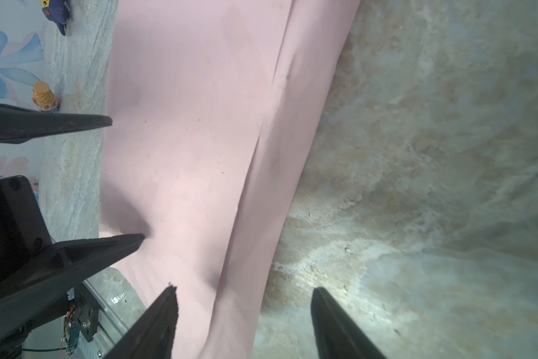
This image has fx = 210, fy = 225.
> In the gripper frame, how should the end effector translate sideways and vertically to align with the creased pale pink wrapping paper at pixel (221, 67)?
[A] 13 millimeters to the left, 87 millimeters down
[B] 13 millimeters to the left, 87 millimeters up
[B]
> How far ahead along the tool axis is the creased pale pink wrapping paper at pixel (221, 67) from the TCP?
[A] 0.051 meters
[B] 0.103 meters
[A]
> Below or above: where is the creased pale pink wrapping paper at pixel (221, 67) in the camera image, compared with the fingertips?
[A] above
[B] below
[A]
